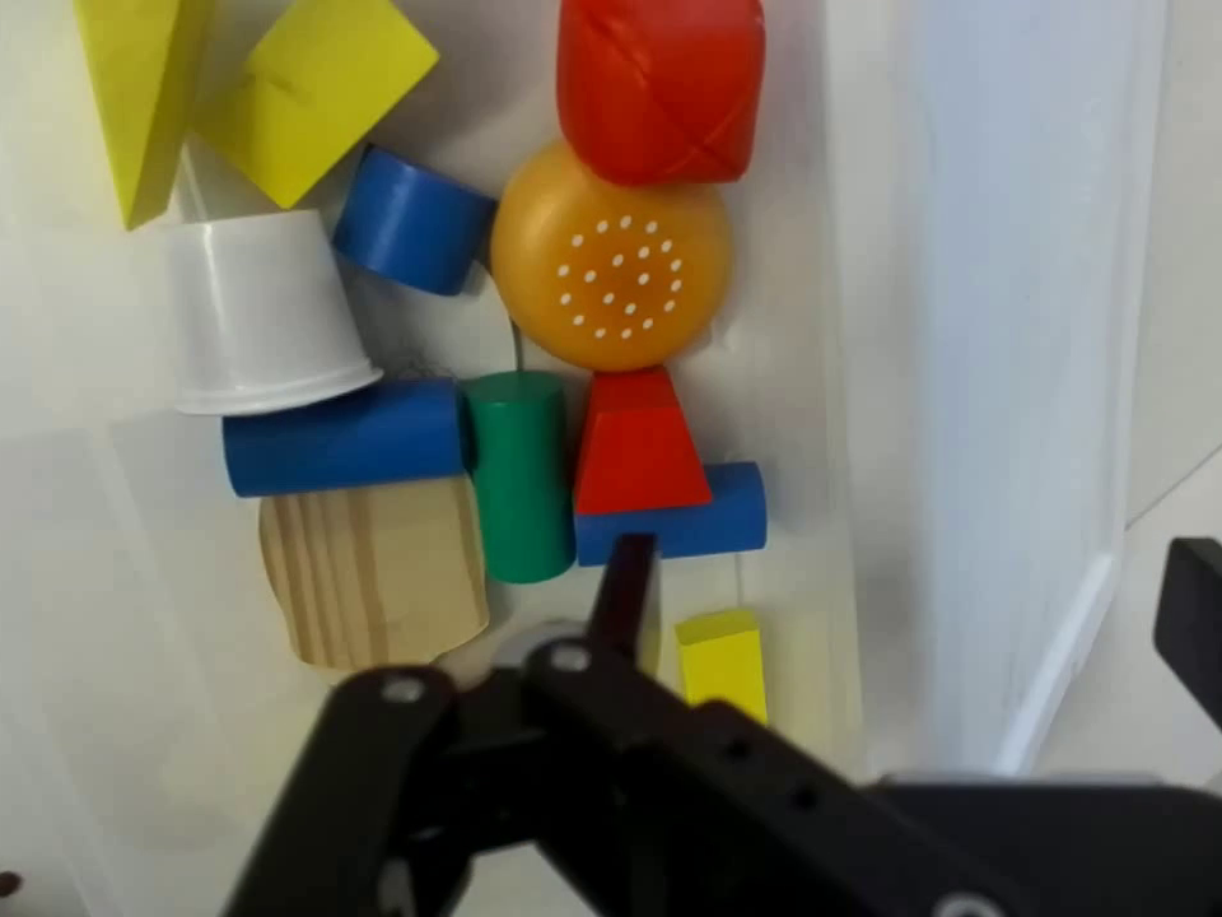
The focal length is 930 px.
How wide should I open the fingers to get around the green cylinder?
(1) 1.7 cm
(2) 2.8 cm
(2)
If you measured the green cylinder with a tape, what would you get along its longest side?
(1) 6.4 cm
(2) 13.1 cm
(1)
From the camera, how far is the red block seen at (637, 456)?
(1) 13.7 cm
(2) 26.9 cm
(2)
